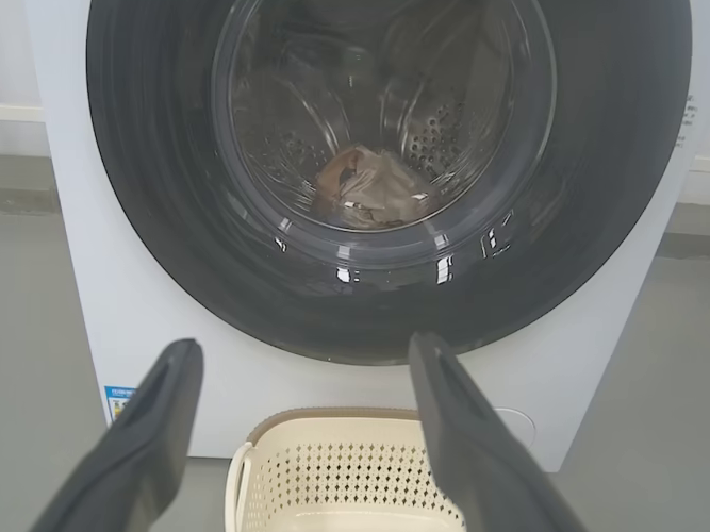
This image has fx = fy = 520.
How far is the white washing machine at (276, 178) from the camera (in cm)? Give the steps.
True size ≈ 56.5 cm
Edges: (56, 178), (682, 178)
Size in pixels = 682 - 56 = 626 px
Distance from the camera = focal length * true size / size in pixels = 520 * 56.5 / 626 = 46.9 cm
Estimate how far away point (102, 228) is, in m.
0.493
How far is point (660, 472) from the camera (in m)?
0.669
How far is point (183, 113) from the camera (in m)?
0.436
